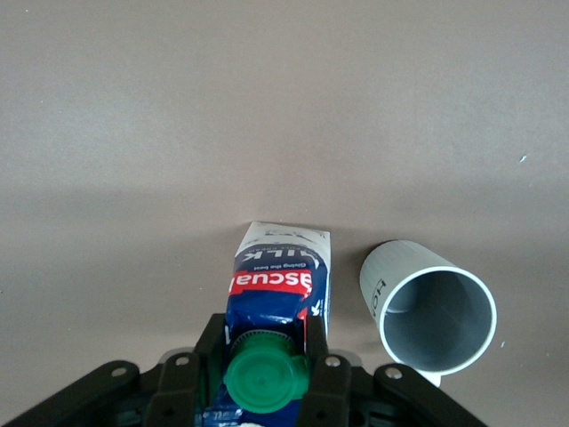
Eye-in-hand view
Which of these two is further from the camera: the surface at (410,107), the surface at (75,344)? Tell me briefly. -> the surface at (75,344)
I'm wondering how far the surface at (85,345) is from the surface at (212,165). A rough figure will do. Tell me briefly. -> Around 23 cm, point to point.
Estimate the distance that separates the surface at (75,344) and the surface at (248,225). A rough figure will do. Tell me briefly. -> Straight line: 23 cm.
